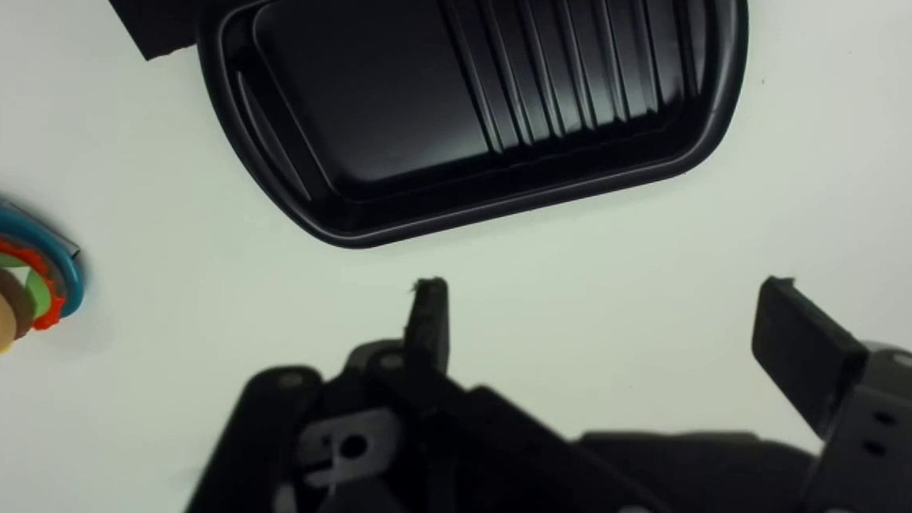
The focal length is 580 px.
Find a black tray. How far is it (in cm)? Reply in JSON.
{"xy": [457, 84], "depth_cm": 30.9}
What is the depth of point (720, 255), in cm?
35.4
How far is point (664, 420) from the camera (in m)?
0.440
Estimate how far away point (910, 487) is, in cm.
7.7
